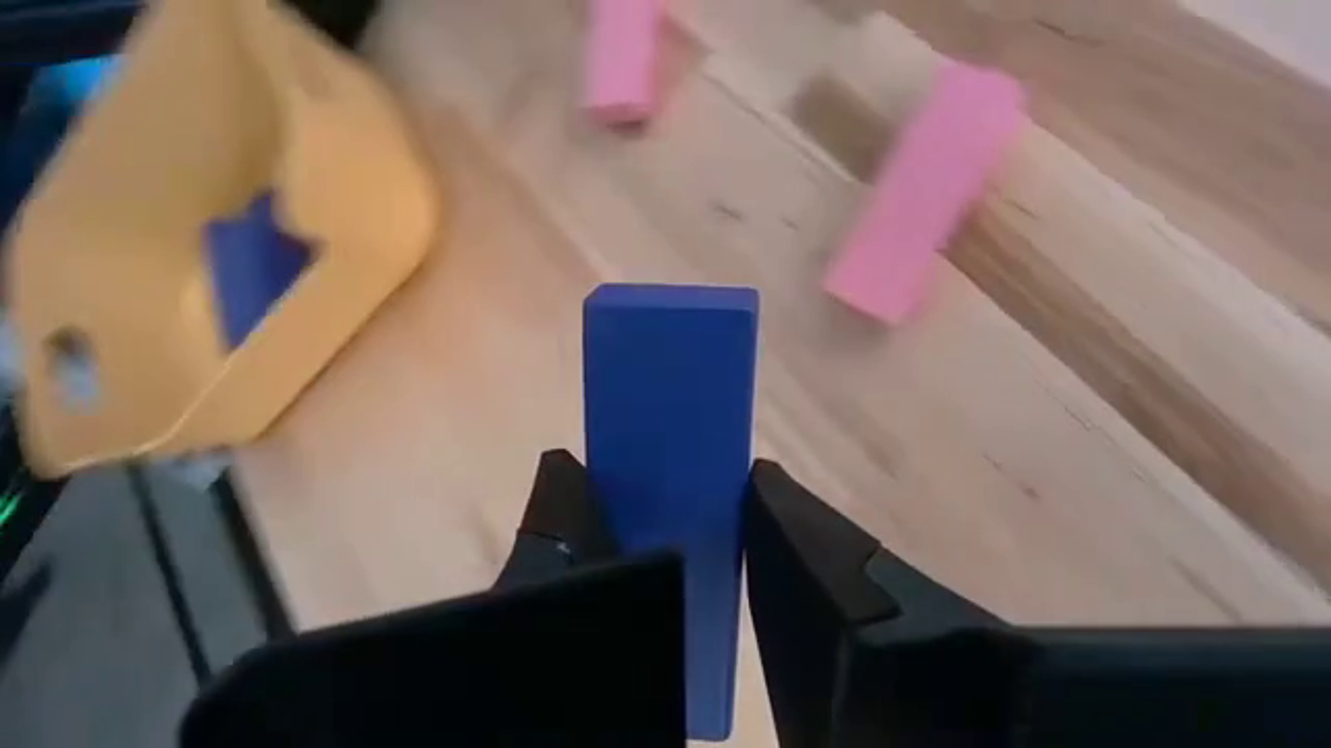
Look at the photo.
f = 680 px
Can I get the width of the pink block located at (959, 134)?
Edge to edge, the pink block located at (959, 134) spans 1.1 inches.

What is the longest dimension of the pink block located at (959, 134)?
Tip to tip, the pink block located at (959, 134) measures about 3.1 inches.

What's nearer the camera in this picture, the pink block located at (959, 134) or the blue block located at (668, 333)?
The pink block located at (959, 134) and the blue block located at (668, 333) differ in depth, and the closer of them is the blue block.

